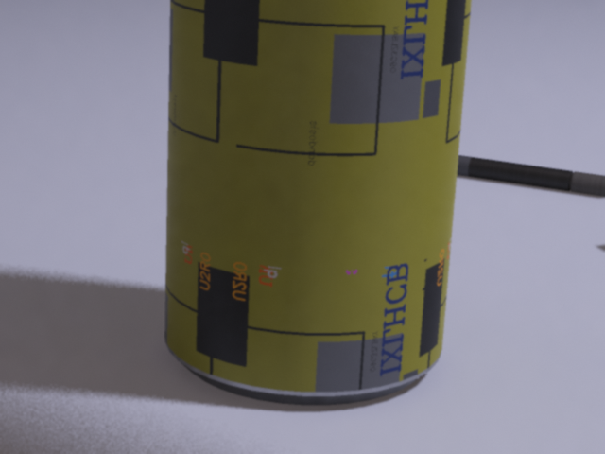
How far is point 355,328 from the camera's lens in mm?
279

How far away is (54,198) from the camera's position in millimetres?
431

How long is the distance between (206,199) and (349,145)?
0.111 feet

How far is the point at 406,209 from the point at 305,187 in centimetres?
2.3

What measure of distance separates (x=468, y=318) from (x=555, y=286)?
4.0 cm

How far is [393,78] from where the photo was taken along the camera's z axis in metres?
0.265

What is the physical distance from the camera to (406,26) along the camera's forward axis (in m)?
0.263

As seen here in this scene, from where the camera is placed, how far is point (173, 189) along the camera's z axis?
0.290m

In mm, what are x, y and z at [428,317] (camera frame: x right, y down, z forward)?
(28, 20, 292)

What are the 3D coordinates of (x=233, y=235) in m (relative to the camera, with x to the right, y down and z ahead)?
(-0.014, 0.002, 0.276)

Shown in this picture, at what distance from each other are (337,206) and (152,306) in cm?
8.8

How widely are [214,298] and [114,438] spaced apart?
3.7 cm

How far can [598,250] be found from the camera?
0.405 m

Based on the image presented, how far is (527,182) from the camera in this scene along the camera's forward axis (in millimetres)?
471

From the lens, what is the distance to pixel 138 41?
2.412 feet

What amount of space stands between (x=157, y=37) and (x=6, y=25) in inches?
3.64

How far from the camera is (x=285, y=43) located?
10.25 inches

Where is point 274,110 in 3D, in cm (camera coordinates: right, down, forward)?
(-0.6, -2.4, 26.5)
